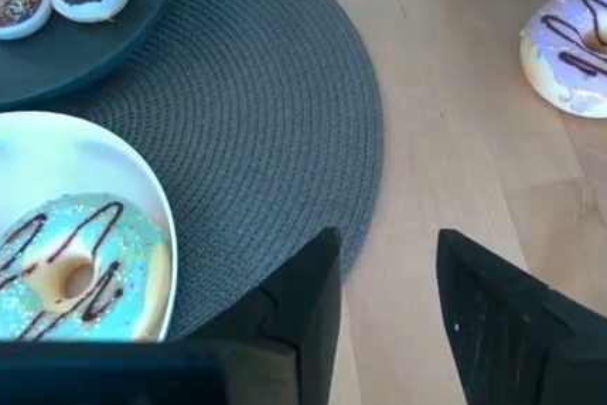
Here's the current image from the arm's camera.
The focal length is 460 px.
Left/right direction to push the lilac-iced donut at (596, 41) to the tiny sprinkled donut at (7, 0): left.
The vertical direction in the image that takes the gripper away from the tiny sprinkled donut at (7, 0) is down.
